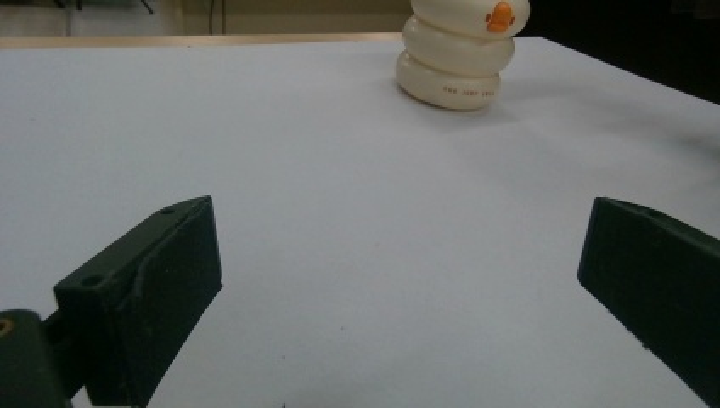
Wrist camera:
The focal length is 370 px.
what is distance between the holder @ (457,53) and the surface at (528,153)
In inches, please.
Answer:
About 4.0 inches
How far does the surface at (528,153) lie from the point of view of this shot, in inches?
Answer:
About 11.7 inches
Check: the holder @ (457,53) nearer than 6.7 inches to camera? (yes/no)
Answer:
No
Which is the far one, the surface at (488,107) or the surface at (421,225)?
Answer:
The surface at (488,107)
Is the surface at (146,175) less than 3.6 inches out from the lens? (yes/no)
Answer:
No
